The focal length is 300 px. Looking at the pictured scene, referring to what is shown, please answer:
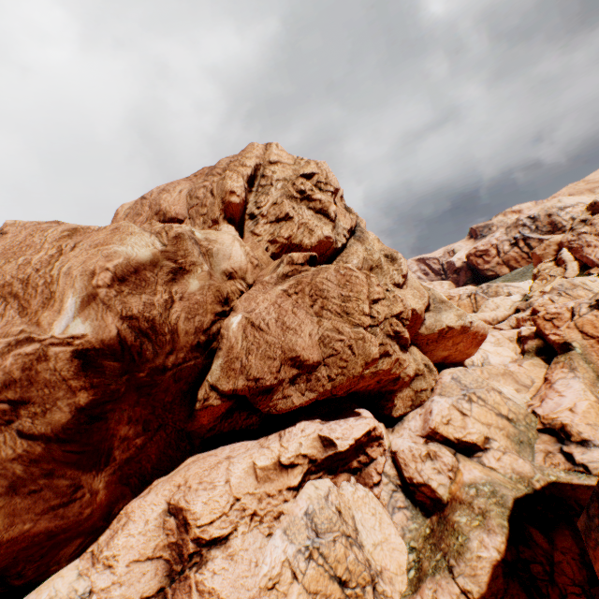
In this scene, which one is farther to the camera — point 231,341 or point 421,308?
point 421,308

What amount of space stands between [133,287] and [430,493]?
21025mm

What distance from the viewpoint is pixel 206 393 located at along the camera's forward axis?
57.1ft

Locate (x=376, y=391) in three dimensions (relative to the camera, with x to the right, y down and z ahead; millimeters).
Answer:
(6224, 7431, 24141)

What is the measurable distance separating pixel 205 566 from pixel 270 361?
932 centimetres

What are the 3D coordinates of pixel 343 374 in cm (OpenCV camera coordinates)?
(264, 457, 1817)

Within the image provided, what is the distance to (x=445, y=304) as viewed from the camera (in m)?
24.5

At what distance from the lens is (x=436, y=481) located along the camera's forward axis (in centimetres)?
1897

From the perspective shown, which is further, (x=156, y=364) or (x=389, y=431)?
(x=389, y=431)

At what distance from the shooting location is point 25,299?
11109 millimetres

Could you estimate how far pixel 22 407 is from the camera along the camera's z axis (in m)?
10.6

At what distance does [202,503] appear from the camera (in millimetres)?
13922

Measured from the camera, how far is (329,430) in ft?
59.6

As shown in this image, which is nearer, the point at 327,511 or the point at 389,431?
the point at 327,511

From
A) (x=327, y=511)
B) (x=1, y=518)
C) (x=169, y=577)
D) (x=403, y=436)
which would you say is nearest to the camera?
(x=1, y=518)

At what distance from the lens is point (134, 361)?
13242 millimetres

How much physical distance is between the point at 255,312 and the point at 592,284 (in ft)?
123

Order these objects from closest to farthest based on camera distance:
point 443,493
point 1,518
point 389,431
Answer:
point 1,518 → point 443,493 → point 389,431

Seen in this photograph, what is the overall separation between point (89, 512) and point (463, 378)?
24.5 m

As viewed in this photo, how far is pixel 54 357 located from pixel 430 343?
24422mm

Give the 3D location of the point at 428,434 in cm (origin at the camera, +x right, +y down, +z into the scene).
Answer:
(890, 936, 2072)

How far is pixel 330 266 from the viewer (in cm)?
2225

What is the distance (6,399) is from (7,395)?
0.14 meters
